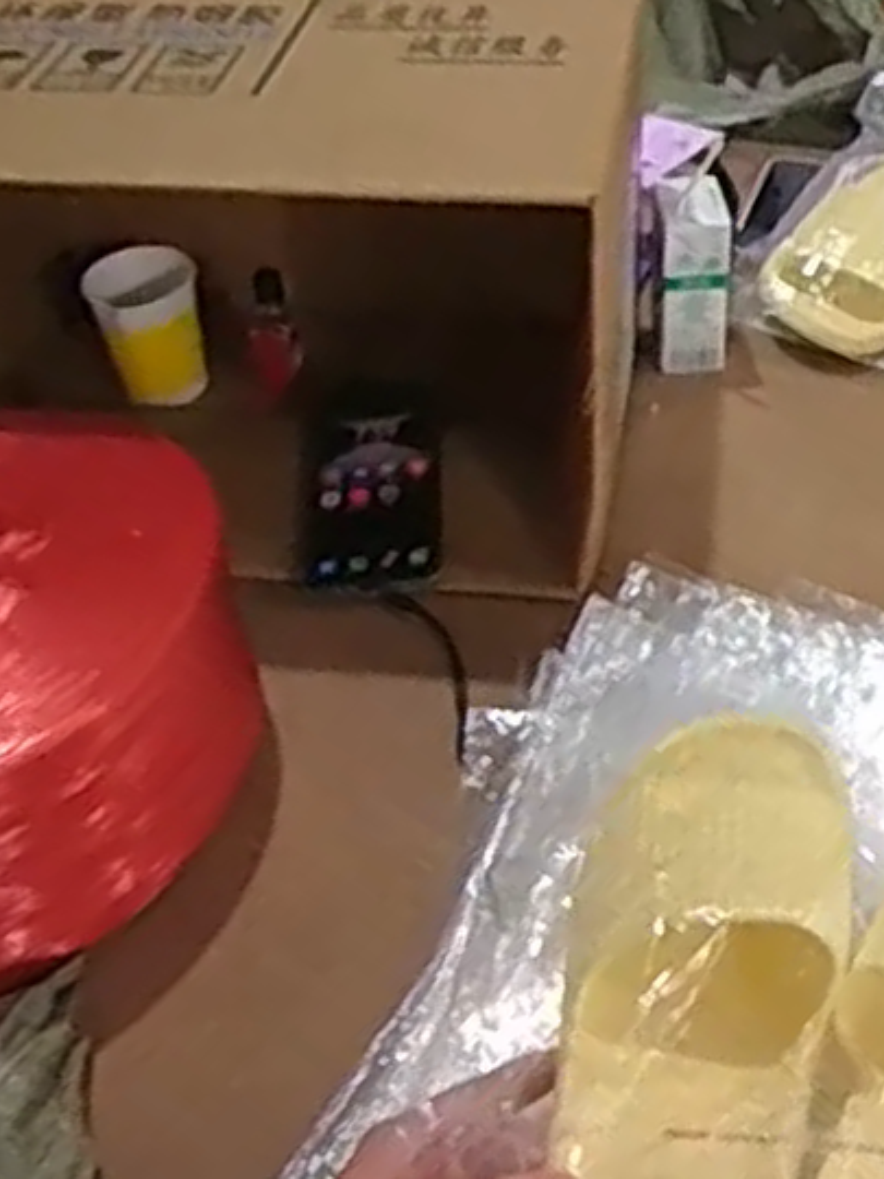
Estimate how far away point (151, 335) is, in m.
0.87
